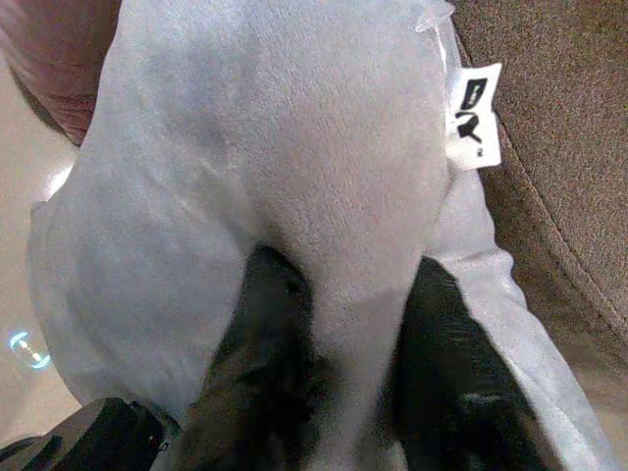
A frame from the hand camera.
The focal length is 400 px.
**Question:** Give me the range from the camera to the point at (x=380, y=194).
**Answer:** 73 millimetres

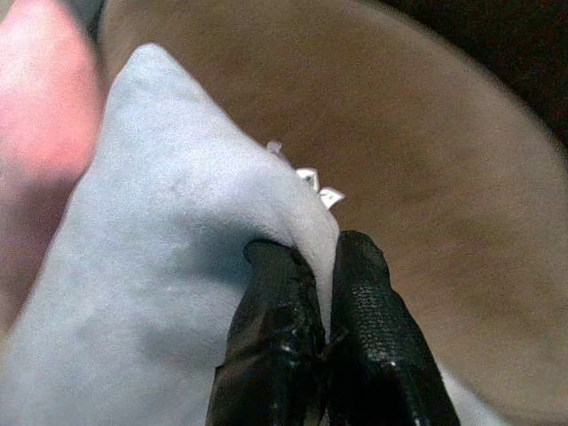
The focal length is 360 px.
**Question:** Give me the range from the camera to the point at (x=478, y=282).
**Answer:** 223 millimetres

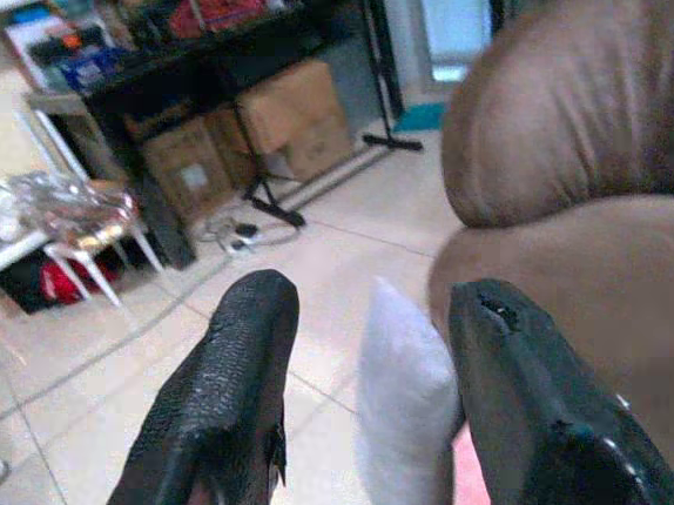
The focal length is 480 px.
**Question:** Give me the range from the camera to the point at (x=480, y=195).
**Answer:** 785 millimetres

